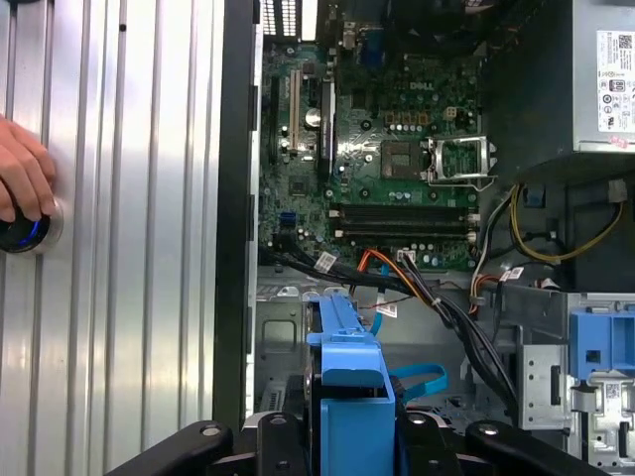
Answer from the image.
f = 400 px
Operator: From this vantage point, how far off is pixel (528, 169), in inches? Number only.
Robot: 13.8
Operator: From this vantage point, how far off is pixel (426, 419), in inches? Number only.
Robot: 4.5
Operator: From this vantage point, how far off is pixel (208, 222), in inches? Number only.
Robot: 17.3
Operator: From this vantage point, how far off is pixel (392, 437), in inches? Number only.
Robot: 4.4
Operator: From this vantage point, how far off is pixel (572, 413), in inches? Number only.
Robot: 11.1
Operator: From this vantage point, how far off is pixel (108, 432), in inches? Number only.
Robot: 16.7
